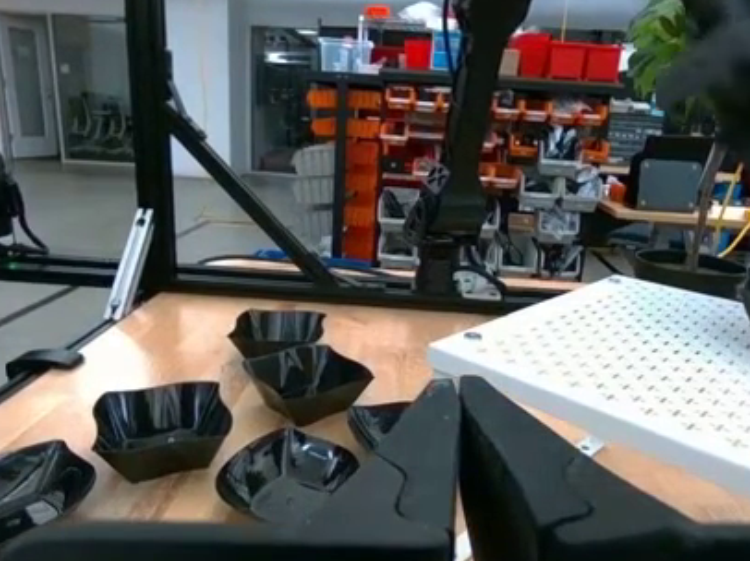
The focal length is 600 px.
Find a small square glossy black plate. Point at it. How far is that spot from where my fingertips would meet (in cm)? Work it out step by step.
Where the fingertips would meet: pixel (450, 398), depth: about 10.9 cm
Small square glossy black plate: pixel (289, 469), depth: about 39.0 cm
Forward = object depth - fingertip depth = 39.0 - 10.9 = 28.1 cm
Right of the fingertips: about -7.8 cm
Down from the fingertips: about 9.5 cm
Straight-line distance = sqrt(forward^2 + right^2 + down^2) = sqrt(28.1^2 + (-7.8)^2 + 9.5^2) = 30.7 cm
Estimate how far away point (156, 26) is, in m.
0.691
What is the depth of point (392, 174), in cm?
253.1
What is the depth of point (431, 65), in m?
2.252
